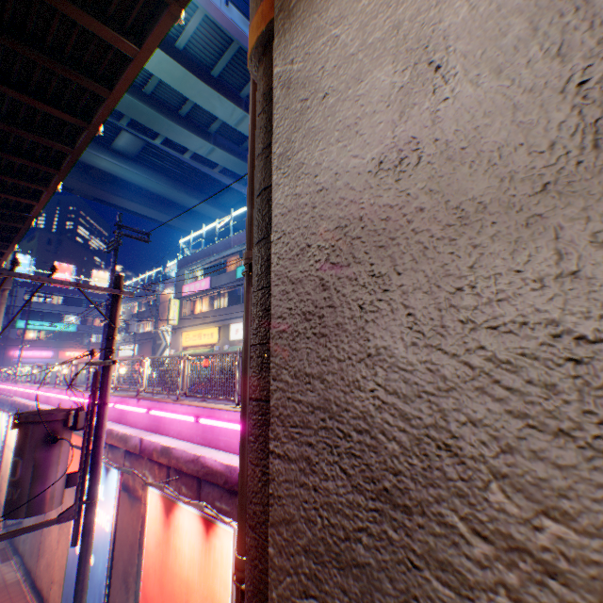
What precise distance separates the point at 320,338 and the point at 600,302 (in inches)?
35.3

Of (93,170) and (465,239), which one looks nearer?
(465,239)

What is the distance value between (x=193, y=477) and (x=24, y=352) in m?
57.4

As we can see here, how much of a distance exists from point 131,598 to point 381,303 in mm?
9873

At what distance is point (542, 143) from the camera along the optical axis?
918 mm

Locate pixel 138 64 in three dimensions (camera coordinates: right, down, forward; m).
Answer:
(-4.10, -5.94, 7.56)

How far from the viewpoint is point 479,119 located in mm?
1048

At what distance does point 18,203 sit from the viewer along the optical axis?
1445 cm

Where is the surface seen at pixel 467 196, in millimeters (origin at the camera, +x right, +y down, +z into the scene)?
(569, -359, 1031)

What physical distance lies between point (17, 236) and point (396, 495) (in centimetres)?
2351

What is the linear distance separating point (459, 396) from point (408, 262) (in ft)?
1.61

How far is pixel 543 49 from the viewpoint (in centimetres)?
96

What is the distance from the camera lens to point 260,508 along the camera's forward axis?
6.27 feet

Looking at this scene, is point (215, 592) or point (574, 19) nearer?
point (574, 19)

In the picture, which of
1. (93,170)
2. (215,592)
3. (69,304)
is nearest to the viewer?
(215,592)

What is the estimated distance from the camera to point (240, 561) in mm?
2350

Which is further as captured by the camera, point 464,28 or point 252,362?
point 252,362

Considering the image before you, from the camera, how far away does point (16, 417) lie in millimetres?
5191

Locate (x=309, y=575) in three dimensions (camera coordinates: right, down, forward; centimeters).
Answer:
(3, 108, 119)

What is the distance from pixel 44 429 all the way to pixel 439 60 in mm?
7121

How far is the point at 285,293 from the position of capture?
152cm

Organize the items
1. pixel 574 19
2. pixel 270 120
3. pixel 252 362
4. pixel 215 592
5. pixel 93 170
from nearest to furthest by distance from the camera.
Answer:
pixel 574 19, pixel 252 362, pixel 270 120, pixel 215 592, pixel 93 170

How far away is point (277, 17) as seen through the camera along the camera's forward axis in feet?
6.42
